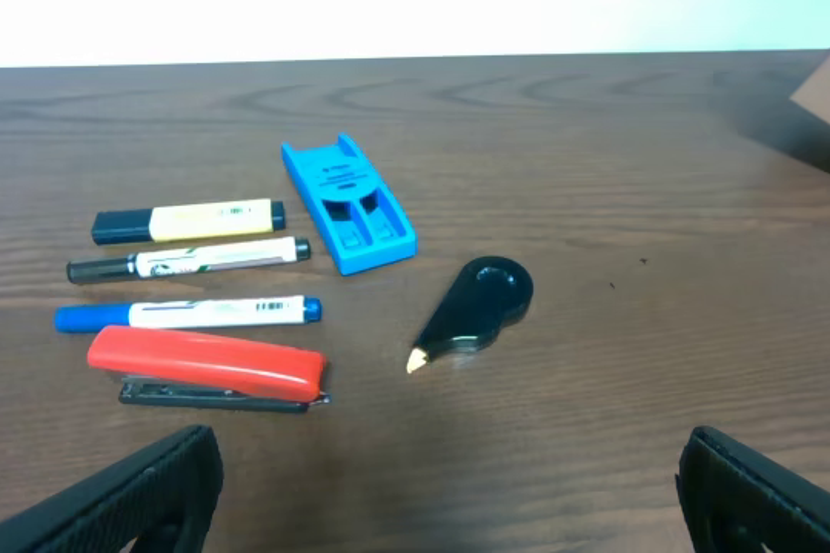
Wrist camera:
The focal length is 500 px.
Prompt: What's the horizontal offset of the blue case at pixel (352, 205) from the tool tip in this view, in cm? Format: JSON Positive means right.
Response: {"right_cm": -6.3}

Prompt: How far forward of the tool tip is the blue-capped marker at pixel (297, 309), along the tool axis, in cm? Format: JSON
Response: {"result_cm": 17.2}

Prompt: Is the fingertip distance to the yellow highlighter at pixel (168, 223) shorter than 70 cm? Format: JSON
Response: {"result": true}

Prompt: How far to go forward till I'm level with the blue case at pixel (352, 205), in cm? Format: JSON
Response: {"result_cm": 24.9}

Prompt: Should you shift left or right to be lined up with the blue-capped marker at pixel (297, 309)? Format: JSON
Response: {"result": "left"}

